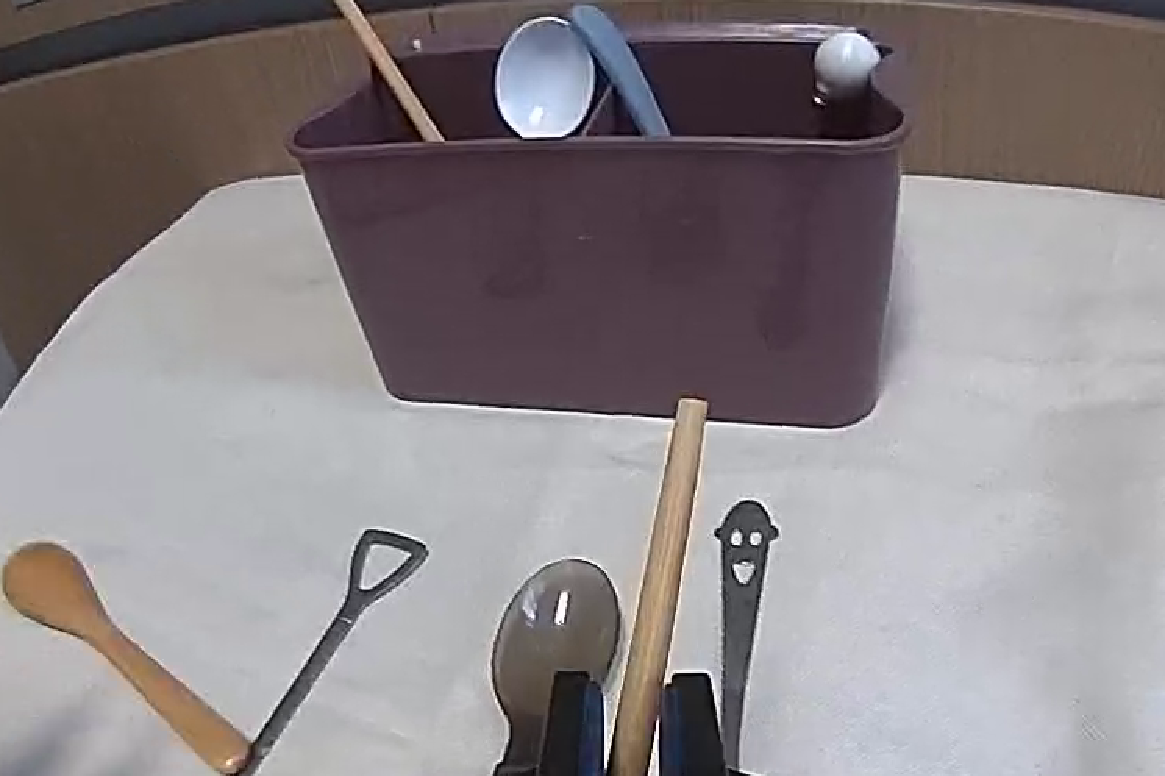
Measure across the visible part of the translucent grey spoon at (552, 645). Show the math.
True size ≈ 4.5 cm
Opposite edges: (499, 707), (608, 580)
Size in pixels = √((608 - 499)² + (707 - 580)²) = 167 px
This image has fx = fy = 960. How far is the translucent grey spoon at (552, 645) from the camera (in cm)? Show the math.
Distance from the camera = focal length · true size / size in pixels = 960 · 4.5 / 167 = 25.9 cm
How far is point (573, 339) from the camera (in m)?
0.309
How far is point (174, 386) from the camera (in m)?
0.379
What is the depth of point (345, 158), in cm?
27.4
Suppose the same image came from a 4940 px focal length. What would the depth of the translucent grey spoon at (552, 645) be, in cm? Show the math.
Distance from the camera = focal length · true size / size in pixels = 4940 · 4.5 / 167 = 133.1 cm
